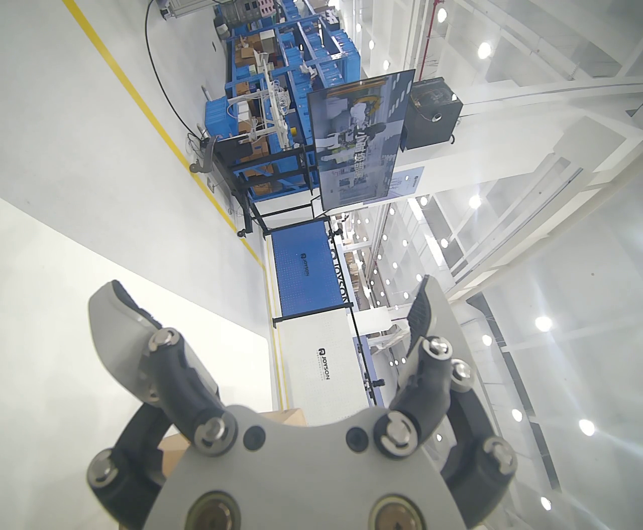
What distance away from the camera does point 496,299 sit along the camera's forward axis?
197.78 inches

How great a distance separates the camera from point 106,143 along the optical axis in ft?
3.629

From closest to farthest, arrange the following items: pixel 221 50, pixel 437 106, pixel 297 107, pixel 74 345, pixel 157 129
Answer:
pixel 74 345
pixel 157 129
pixel 437 106
pixel 297 107
pixel 221 50

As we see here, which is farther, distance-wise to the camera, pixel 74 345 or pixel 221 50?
pixel 221 50

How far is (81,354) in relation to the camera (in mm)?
236

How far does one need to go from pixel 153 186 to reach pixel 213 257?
727 mm

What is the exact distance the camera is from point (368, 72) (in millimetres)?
4825

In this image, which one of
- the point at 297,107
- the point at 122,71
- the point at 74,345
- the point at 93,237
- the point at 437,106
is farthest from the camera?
the point at 297,107

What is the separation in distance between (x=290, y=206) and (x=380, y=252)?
387.0cm

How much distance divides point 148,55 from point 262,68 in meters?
2.586

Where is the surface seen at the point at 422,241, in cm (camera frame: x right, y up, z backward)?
(261.3, 62.9, -541.7)

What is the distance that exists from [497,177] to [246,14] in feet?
14.889

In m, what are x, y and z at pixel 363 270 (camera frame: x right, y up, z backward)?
(1.547, -0.025, -6.560)

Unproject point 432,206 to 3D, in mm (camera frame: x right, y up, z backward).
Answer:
(2721, 1373, -5141)

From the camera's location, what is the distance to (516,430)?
4.514m

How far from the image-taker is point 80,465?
0.206m

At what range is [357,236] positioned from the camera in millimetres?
6289

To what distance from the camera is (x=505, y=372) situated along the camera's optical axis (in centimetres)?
483.1

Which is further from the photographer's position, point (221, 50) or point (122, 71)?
point (221, 50)

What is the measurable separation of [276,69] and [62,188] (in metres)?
3.889

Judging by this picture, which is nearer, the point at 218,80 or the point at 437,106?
the point at 437,106

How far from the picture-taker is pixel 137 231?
1.221m

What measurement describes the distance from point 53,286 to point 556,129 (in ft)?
15.238
